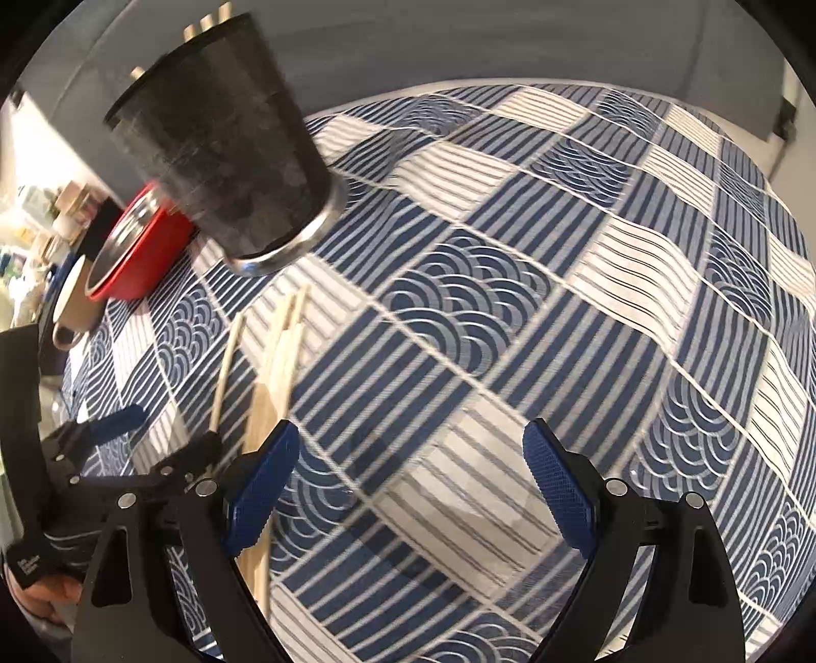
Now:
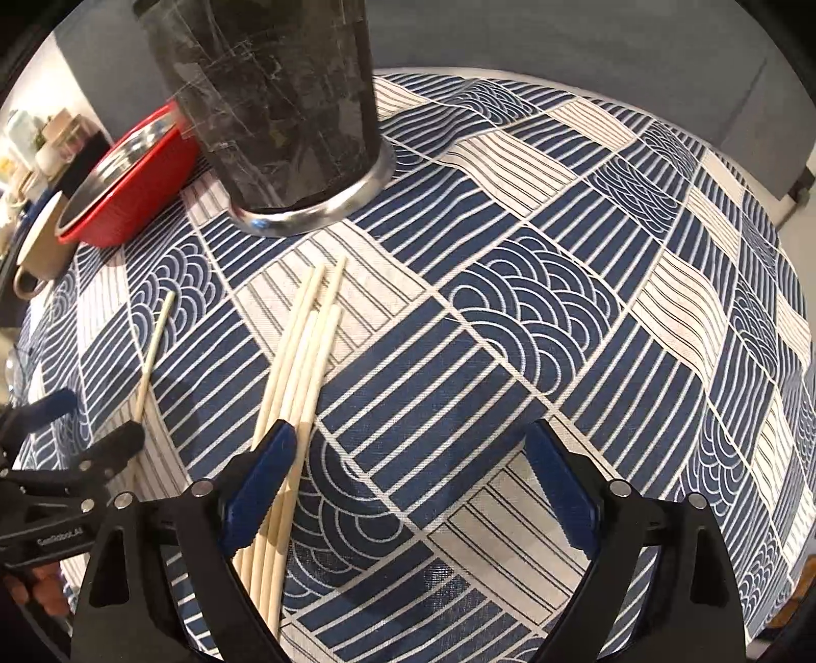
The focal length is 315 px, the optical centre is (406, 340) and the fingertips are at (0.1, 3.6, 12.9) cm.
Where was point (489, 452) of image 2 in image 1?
[422, 430]
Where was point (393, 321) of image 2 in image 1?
[341, 329]
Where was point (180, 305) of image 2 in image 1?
[193, 340]
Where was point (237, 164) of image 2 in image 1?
[215, 226]
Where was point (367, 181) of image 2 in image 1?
[328, 214]
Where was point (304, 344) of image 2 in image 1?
[278, 357]
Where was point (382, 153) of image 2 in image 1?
[336, 189]
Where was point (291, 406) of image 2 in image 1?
[271, 405]
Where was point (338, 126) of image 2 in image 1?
[284, 181]
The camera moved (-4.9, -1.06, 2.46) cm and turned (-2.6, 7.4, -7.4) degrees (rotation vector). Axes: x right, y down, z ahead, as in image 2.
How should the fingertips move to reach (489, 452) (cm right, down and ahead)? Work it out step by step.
In image 1: (422, 430)
Lens distortion: small
With the camera's turn undone = (422, 430) rotated by (2.6, -7.4, 7.4) degrees = (371, 414)
Parallax in x = 371 - 489 = -118 px
Pixels from centre = 371 - 406 = -35 px
Depth = (focal length × move right - pixels from centre × move ahead) / parallax = (315 × (-4.9) - (-35) × 2.46) / (-118) = (-1543.5 - (-86.1)) / (-118) = -1457.4 / (-118) = 12.4 cm
Right of the camera ≈ 3.5 cm
Down from the camera ≈ 4.7 cm
From the fingertips = (right, down, depth) - fingertips = (3.5, 4.7, 12.4) - (0.1, 3.6, 12.9) = (3.4, 1.1, -0.5) cm
Between the fingers? maybe
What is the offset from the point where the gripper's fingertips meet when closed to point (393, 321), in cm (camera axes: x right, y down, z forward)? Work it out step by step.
In image 1: (341, 329)
Lens distortion: small
With the camera's turn undone = (341, 329) rotated by (2.6, -7.4, 7.4) degrees = (300, 303)
Parallax in x = 300 - 393 = -93 px
Pixels from centre = 300 - 406 = -106 px
Depth = (focal length × move right - pixels from centre × move ahead) / parallax = (315 × (-4.9) - (-106) × 2.46) / (-93) = (-1543.5 - (-260.76)) / (-93) = -1282.74 / (-93) = 13.8 cm
Right of the camera = (x - centre x) × depth / focal length = (393 - 406) × 13.8 / 315 = -0.6 cm
Down from the camera = (y - centre y) × depth / focal length = (321 - 340) × 13.8 / 315 = -0.8 cm
From the fingertips = (right, down, depth) - fingertips = (-0.6, -0.8, 13.8) - (0.1, 3.6, 12.9) = (-0.7, -4.4, 0.9) cm
Between the fingers? no
